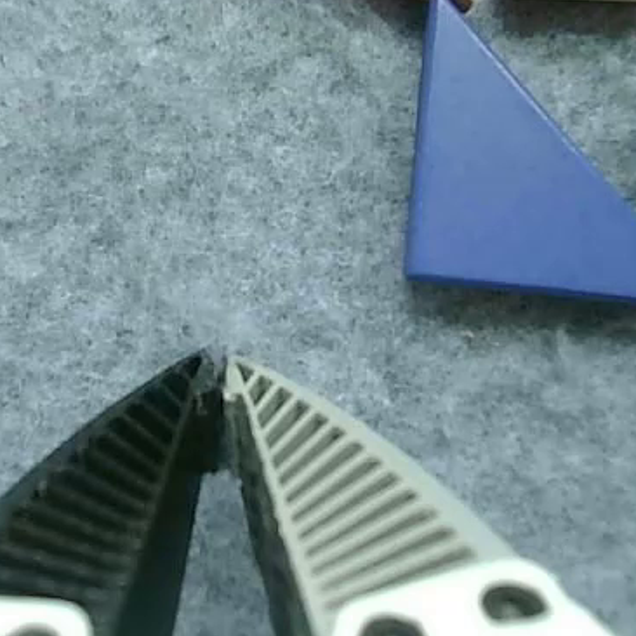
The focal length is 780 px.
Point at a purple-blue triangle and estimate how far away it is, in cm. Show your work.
Pixel: (510, 211)
Edges: (424, 278), (574, 147)
Apparent size = sqrt((574 - 424)**2 + (278 - 147)**2) = 199 px
Actual size ~ 3.1 cm
Depth = focal length * actual size / apparent size = 780 * 3.1 / 199 = 12.2 cm
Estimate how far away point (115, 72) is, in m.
0.138
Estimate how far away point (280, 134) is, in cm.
13.5
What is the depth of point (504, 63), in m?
0.134
